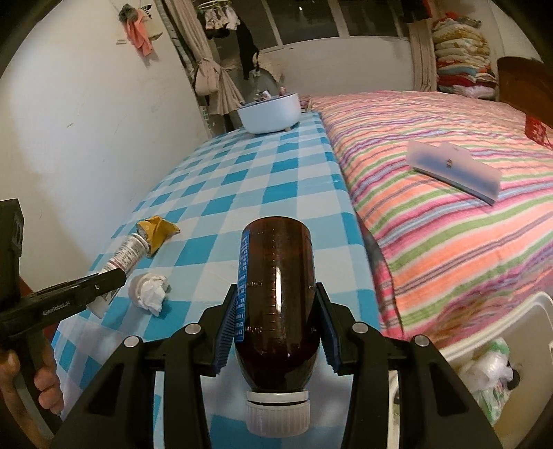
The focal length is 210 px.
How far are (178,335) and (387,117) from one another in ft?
2.35

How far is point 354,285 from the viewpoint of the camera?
0.17 metres

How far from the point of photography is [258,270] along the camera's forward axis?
100 mm

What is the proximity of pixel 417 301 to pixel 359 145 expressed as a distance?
1.189 ft

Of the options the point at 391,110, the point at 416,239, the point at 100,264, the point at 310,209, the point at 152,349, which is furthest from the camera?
the point at 391,110

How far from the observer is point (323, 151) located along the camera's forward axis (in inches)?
16.80

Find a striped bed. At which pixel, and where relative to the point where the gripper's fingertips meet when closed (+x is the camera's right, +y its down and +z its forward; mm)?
(449, 193), offset (231, -92, 82)

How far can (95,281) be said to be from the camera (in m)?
0.13

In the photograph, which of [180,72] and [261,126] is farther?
[180,72]

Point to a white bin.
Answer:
(501, 356)

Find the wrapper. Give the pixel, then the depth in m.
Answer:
(157, 231), 0.302 m

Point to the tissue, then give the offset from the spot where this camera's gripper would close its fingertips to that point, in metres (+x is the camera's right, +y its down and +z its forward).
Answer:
(150, 290), offset (-0.134, 0.022, 0.063)

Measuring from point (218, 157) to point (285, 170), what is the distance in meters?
0.33

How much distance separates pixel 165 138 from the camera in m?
0.96

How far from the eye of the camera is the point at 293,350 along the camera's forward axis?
0.08 meters

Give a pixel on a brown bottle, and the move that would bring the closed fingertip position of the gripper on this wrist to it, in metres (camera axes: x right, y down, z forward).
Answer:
[277, 287], offset (-0.001, -0.013, -0.035)

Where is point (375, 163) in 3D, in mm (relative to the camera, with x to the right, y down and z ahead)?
(178, -128, 338)

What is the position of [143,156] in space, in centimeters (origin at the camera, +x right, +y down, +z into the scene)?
(-61.9, -36.6, 80.0)

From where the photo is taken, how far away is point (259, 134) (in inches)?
27.53

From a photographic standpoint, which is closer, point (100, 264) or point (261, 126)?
point (100, 264)

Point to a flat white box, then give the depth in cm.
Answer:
[453, 169], 19.5 cm

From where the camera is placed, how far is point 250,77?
58.38 inches

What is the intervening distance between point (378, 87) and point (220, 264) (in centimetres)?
277.9
